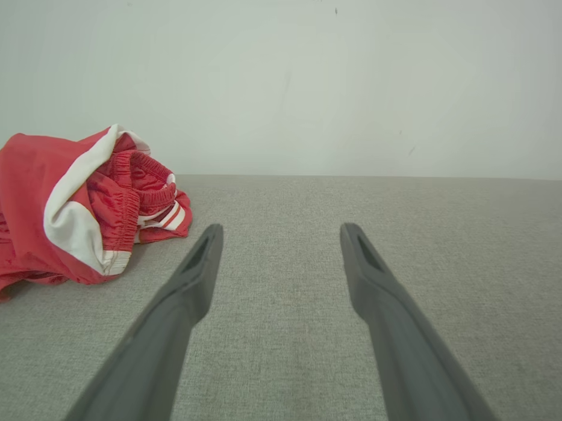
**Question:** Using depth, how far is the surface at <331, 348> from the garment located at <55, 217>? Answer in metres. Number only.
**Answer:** 0.228

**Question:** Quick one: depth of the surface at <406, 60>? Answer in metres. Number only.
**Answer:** 0.560

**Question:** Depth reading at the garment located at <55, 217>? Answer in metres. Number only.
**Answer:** 0.215

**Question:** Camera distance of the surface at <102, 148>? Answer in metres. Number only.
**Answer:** 0.279

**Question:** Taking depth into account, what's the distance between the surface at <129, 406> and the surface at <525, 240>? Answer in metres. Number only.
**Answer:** 0.388

